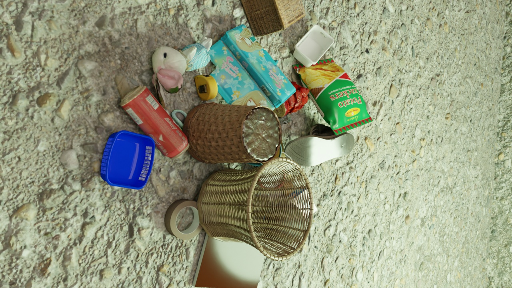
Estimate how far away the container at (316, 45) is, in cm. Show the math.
Endpoints: (325, 31), (299, 61)
Physical size ~ 12.1 cm
Apparent size = sqrt((325 - 299)**2 + (61 - 31)**2) = 40 px
Focal length ~ 370 px
Depth = focal length * physical size / apparent size = 370 * 12.1 / 40 = 111.9 cm
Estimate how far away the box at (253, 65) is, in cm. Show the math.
Endpoints: (222, 36), (283, 102)
Physical size ~ 23.1 cm
Apparent size = sqrt((283 - 222)**2 + (102 - 36)**2) = 90 px
Depth = focal length * physical size / apparent size = 370 * 23.1 / 90 = 95.0 cm
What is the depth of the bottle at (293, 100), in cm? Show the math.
Endpoints: (300, 85), (280, 117)
Physical size ~ 10.8 cm
Apparent size = sqrt((300 - 280)**2 + (117 - 85)**2) = 38 px
Depth = focal length * physical size / apparent size = 370 * 10.8 / 38 = 105.2 cm
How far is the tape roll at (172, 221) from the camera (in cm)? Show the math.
Endpoints: (183, 199), (183, 239)
Physical size ~ 9.8 cm
Apparent size = 239 - 199 = 40 px
Depth = focal length * physical size / apparent size = 370 * 9.8 / 40 = 90.7 cm
